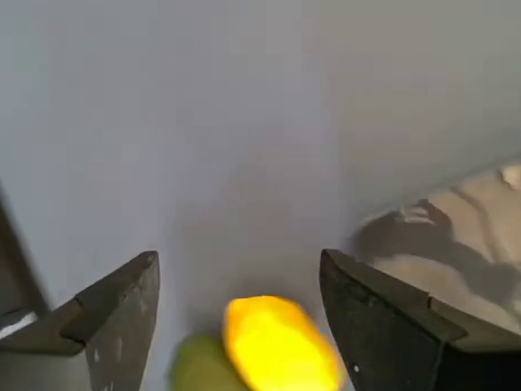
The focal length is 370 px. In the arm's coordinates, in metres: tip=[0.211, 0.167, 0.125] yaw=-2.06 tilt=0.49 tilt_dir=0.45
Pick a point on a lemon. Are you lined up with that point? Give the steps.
Lemon: at (276, 348)
Where the gripper would land: (312, 217)
Gap right in the picture ≈ -0.011 m
Gap up in the picture ≈ -0.068 m
Picture right, in the arm's axes = (cos(yaw), sin(yaw)) = (cos(-2.06), sin(-2.06)) = (-0.470, -0.883)
Picture up, in the arm's axes = (-sin(yaw), cos(yaw)) = (0.883, -0.470)
Move = gap right × picture right + gap up × picture up = -0.011 × (-0.470, -0.883) + (-0.068) × (0.883, -0.470) = (-0.055, 0.042) m
New position = tip + move = (0.211, 0.167) + (-0.055, 0.042) = (0.156, 0.209) m
Length of the move = √((-0.055)² + 0.042²) = 0.069 m
Lined up (within 0.02 m)? 0.069 ≥ 0.02, so no
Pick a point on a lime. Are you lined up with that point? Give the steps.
Lime: at (202, 373)
Where the gripper would land: (312, 217)
Gap right in the picture ≈ -0.056 m
Gap up in the picture ≈ -0.093 m
Picture right, in the arm's axes = (cos(yaw), sin(yaw)) = (cos(-2.06), sin(-2.06)) = (-0.470, -0.883)
Picture up, in the arm's axes = (-sin(yaw), cos(yaw)) = (0.883, -0.470)
Move = gap right × picture right + gap up × picture up = -0.056 × (-0.470, -0.883) + (-0.093) × (0.883, -0.470) = (-0.056, 0.093) m
New position = tip + move = (0.211, 0.167) + (-0.056, 0.093) = (0.155, 0.260) m
Length of the move = √((-0.056)² + 0.093²) = 0.109 m
Lined up (within 0.02 m)? 0.109 ≥ 0.02, so no
